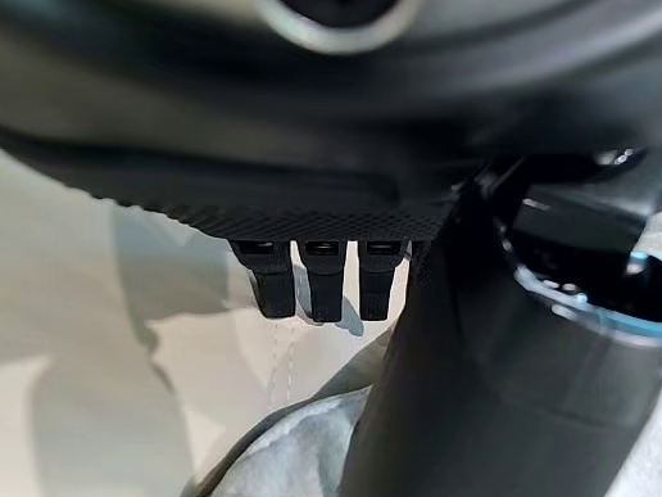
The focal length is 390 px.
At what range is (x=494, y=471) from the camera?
6.5 cm

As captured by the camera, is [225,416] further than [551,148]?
Yes

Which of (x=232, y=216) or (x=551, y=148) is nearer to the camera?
(x=551, y=148)

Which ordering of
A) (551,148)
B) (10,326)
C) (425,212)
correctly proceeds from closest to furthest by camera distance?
(551,148) → (425,212) → (10,326)

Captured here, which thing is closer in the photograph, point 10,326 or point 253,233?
point 253,233

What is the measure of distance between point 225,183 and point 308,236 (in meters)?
0.03

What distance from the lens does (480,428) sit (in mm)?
65

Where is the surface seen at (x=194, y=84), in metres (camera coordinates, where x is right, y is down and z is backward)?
(-0.017, -0.021, -0.055)

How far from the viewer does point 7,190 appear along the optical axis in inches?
5.07

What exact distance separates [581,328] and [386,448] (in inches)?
1.93

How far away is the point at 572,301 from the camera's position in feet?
0.17

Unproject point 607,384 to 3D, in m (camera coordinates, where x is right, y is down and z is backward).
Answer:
(0.043, 0.021, -0.055)

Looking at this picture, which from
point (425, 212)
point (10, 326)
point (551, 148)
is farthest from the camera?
point (10, 326)

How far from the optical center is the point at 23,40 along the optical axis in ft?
0.17

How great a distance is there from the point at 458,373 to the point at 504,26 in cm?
5.3

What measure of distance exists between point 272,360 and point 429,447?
10.7 centimetres

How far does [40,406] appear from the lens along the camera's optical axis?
127mm

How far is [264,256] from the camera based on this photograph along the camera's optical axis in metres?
0.12

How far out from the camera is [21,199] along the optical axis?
131 millimetres

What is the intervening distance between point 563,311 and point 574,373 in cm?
1.1

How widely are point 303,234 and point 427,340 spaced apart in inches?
1.59

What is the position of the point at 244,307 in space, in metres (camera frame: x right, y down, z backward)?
(-0.036, 0.025, -0.167)

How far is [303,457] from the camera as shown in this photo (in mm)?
147
